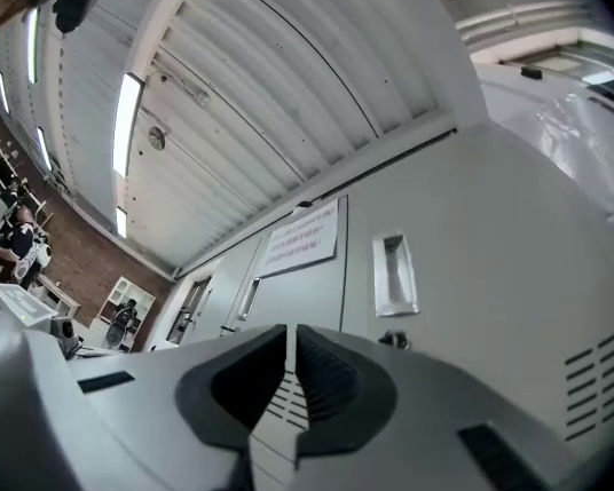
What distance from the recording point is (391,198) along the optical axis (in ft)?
0.853

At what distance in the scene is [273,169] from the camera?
58.01 inches

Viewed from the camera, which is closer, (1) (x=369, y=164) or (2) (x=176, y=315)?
(1) (x=369, y=164)

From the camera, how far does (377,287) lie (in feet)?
0.626

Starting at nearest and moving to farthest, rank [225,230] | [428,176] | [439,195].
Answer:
[439,195] → [428,176] → [225,230]

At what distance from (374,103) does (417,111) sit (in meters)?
0.313

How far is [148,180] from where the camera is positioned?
1.685m

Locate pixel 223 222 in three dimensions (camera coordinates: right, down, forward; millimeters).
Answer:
(-1116, -309, 2158)

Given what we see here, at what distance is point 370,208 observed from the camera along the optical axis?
0.914 feet

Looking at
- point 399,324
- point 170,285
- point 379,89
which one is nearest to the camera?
point 399,324

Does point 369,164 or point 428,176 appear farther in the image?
point 369,164

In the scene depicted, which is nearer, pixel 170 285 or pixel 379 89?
pixel 379 89

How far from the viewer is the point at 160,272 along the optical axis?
3.481 meters

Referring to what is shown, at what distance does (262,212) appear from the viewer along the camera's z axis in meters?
1.824

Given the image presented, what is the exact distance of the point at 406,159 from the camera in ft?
0.946

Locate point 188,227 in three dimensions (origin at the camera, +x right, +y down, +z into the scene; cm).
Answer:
(-187.4, -28.8, 236.6)

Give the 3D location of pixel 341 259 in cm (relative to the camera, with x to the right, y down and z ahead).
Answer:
(5.2, 2.1, 25.7)

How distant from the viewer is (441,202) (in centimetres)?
19.3

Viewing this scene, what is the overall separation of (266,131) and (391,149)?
0.942m

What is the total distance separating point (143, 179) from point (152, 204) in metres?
0.495

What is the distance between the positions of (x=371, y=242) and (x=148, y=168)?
262.3 centimetres

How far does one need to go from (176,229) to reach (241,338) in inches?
127.92

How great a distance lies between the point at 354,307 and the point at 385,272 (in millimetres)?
54
